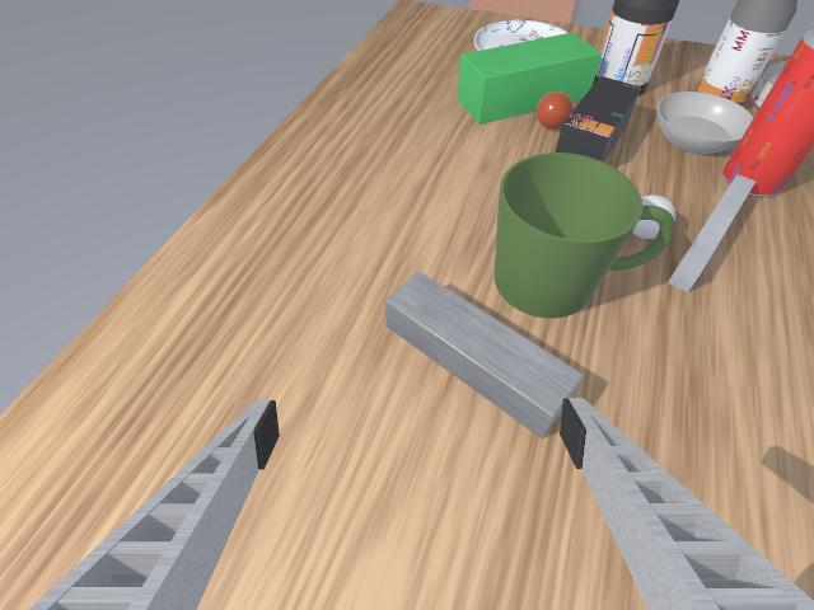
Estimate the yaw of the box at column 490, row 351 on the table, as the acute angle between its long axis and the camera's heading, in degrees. 49
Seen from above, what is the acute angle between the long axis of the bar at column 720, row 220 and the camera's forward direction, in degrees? 39
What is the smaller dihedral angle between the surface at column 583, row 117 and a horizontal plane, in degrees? 0
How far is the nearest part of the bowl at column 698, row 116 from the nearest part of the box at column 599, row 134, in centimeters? 2
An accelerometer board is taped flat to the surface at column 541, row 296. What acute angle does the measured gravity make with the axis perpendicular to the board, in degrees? 84
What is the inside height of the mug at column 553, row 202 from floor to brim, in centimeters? 9
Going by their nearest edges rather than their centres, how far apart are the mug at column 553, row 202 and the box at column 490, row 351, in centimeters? 4
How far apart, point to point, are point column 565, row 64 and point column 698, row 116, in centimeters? 16
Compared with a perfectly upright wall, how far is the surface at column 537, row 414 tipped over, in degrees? 1
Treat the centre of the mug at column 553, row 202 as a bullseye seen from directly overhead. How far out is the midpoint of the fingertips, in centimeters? 24
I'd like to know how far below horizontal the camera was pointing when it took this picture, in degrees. 52
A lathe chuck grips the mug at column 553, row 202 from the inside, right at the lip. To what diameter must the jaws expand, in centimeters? 9
